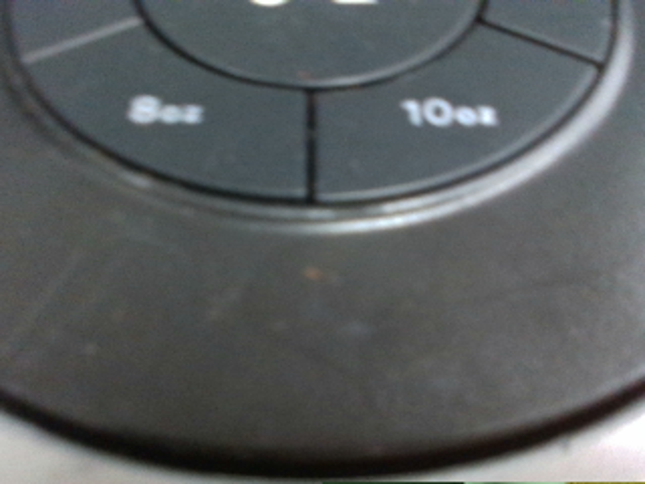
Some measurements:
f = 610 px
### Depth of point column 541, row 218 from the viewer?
approximately 6.0 cm

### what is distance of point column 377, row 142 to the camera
approximately 6.3 cm

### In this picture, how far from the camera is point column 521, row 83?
approximately 6.7 cm

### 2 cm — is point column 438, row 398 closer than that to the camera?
no

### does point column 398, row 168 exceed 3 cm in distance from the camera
yes

